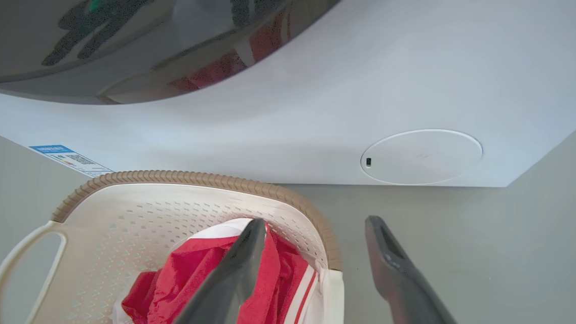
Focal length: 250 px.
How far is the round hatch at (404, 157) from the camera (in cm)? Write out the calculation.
Physical size ≈ 9.7 cm
Endpoints: (361, 157), (481, 157)
Apparent size = 481 - 361 = 120 px
Distance = focal length · physical size / apparent size = 250 · 9.7 / 120 = 20.2 cm
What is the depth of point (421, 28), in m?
0.107
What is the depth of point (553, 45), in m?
0.104
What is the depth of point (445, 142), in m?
0.187
